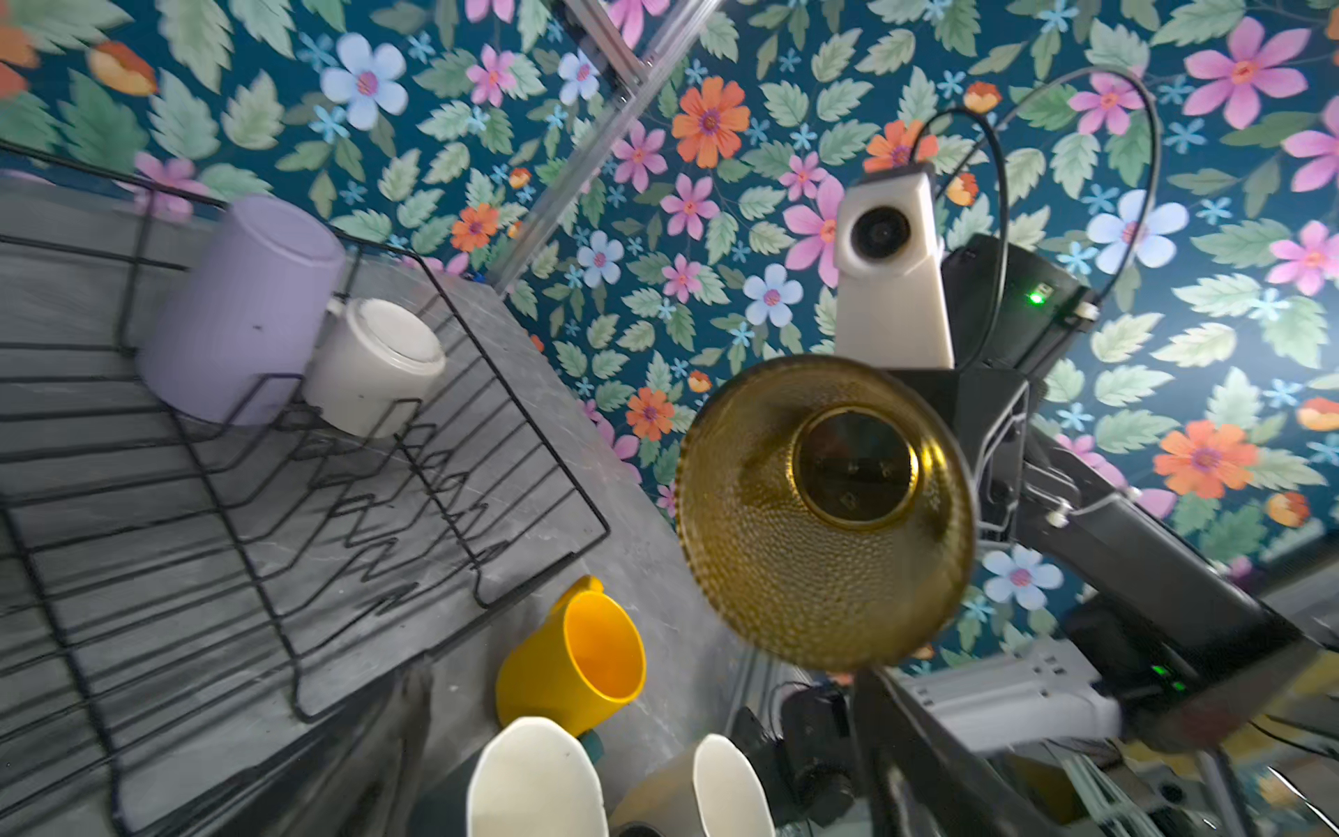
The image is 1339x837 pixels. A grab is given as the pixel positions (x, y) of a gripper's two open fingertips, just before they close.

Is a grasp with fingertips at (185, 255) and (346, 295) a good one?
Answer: Yes

